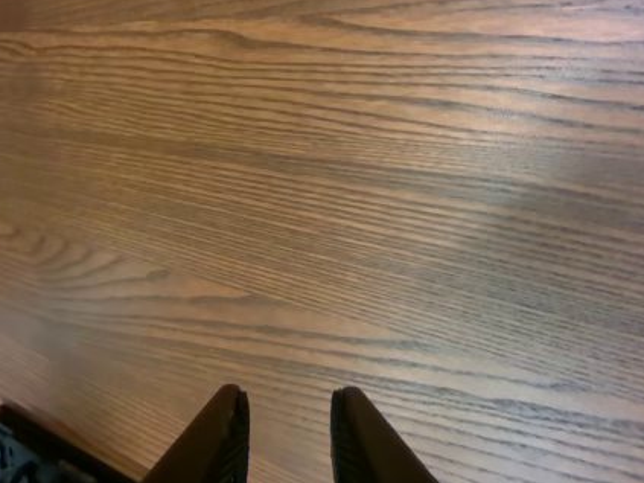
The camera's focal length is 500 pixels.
The spot at pixel (81,311) to the spot at pixel (570,278), how far? Give it in mm. Around 359 millimeters.
Checking: how far is the spot at pixel (500,12) from the spot at pixel (399,421)? Give it in mm. The distance is about 215 millimeters.
Judging by depth only, is the spot at pixel (500,12) nearer to the viewer than the spot at pixel (399,421)? Yes or no? Yes.
Does the spot at pixel (81,311) fall at a range of less than 910 millimeters from the camera? Yes or no? Yes.
Do you think the spot at pixel (175,395) or the spot at pixel (17,389) is closer to the camera? The spot at pixel (175,395), I think.
Which has the lower depth value, the spot at pixel (127,421) or the spot at pixel (570,278)? Closer: the spot at pixel (570,278)
